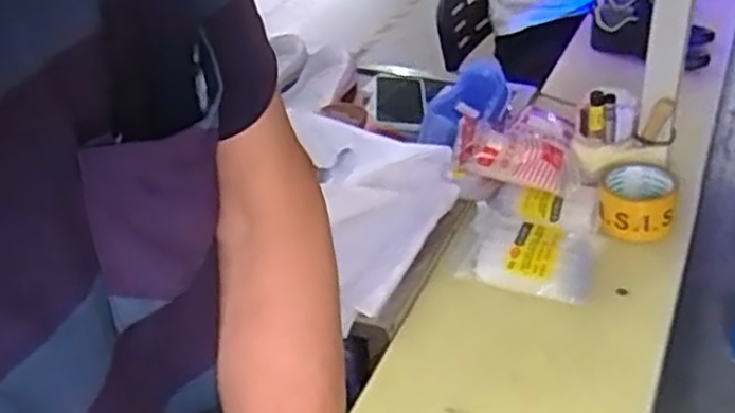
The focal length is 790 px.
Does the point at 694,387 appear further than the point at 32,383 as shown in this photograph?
Yes

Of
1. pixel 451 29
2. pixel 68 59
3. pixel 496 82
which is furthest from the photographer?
pixel 451 29

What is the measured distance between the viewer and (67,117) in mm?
254

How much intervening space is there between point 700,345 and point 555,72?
0.611 m

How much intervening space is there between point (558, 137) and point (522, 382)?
437 mm

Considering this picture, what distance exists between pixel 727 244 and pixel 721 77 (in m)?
0.369

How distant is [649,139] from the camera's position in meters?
0.989

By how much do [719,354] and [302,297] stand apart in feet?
2.061

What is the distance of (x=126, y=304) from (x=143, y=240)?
0.030m

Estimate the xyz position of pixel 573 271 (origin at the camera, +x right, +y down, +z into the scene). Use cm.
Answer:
(23.2, 7.3, 88.9)

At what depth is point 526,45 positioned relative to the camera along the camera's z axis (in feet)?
5.195

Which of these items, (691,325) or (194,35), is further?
(691,325)

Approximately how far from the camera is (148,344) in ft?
1.138

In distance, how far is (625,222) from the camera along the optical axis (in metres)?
0.929

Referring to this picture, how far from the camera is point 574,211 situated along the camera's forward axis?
964 millimetres

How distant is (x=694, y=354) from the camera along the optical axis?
87.2 cm

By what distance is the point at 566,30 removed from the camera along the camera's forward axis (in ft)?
4.787

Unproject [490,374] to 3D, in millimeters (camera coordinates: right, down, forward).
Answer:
(124, 168, 789)

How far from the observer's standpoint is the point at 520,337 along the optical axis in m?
0.833

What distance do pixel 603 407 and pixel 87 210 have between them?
23.31 inches

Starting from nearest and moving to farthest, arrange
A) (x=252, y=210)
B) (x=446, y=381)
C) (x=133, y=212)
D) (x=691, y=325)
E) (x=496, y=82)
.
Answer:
(x=133, y=212) → (x=252, y=210) → (x=446, y=381) → (x=691, y=325) → (x=496, y=82)

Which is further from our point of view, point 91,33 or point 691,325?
point 691,325

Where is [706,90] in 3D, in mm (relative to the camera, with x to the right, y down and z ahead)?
(532, -182, 1234)
